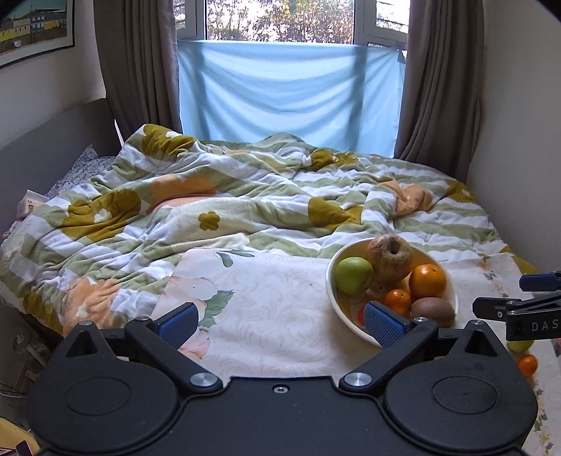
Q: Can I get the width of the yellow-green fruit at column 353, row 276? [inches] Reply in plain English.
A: The width of the yellow-green fruit at column 353, row 276 is 2.1 in.
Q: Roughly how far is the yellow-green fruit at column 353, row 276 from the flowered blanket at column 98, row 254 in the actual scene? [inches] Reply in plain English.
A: The segment joining the yellow-green fruit at column 353, row 276 and the flowered blanket at column 98, row 254 has a length of 29.2 in.
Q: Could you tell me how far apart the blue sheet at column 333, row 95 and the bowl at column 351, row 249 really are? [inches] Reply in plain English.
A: The segment joining the blue sheet at column 333, row 95 and the bowl at column 351, row 249 has a length of 48.8 in.
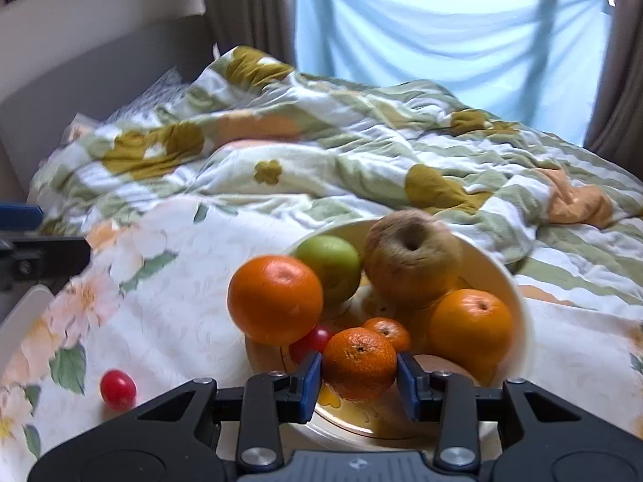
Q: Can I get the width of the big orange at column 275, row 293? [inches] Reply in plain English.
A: The width of the big orange at column 275, row 293 is 2.3 in.
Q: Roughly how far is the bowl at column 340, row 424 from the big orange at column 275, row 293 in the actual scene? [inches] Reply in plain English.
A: The segment joining the bowl at column 340, row 424 and the big orange at column 275, row 293 has a length of 3.4 in.
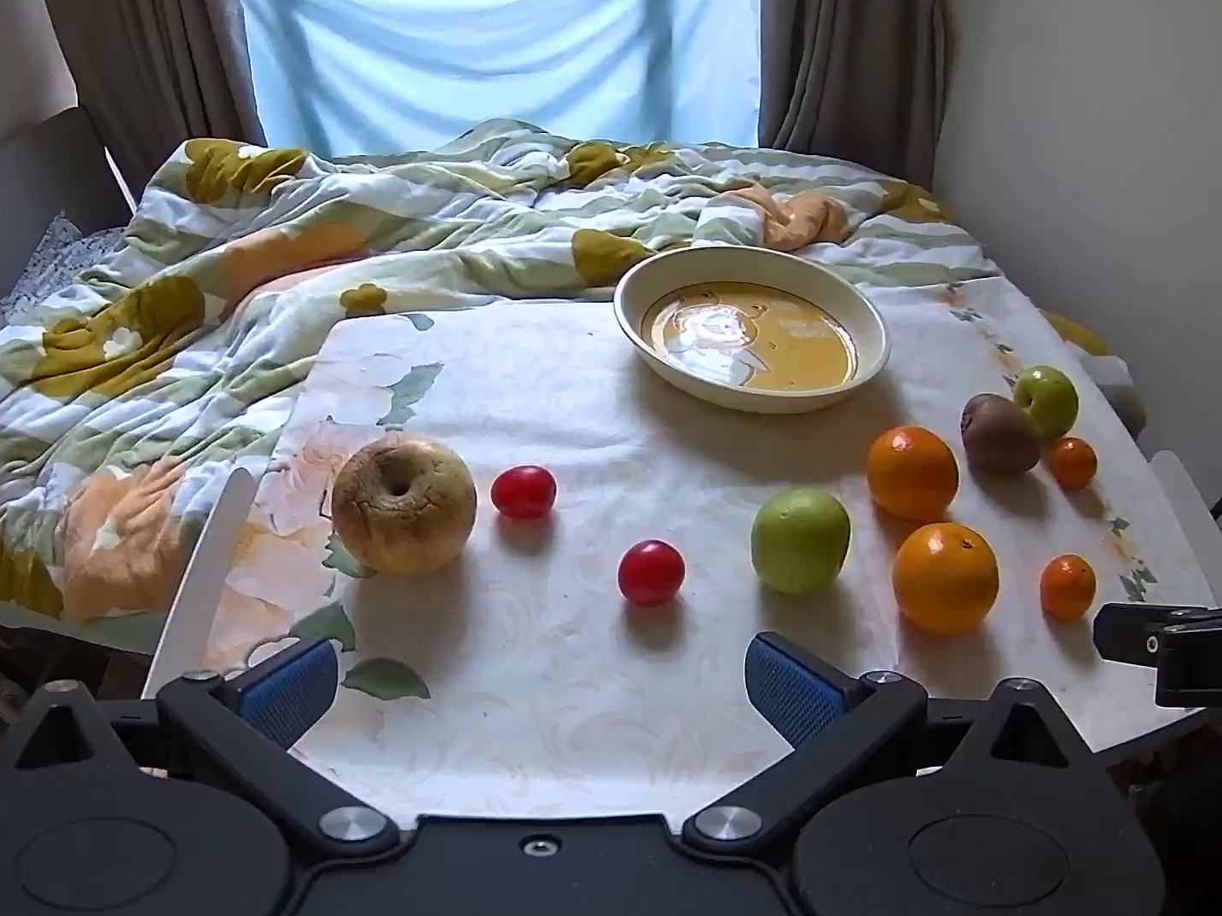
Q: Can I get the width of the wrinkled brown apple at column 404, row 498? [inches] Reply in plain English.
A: The width of the wrinkled brown apple at column 404, row 498 is 2.7 in.
